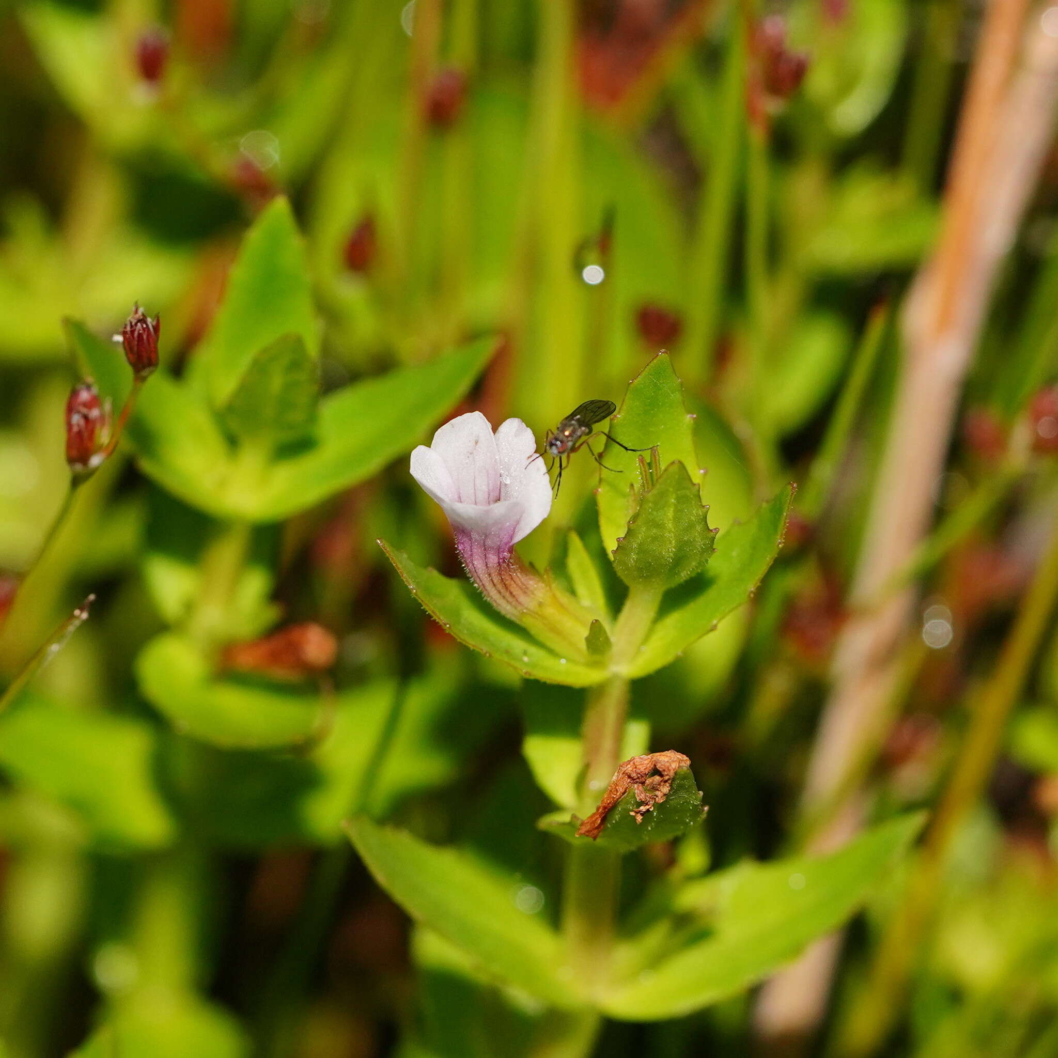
Along its longest axis, the pink-tinged flower at pixel (x=500, y=519) measures 11 mm.
The maximum extent of the green foliage at pixel (x=757, y=923) is roughly 19 mm.
The estimated depth of the green stem at pixel (x=601, y=765) from the camera is 91 mm.
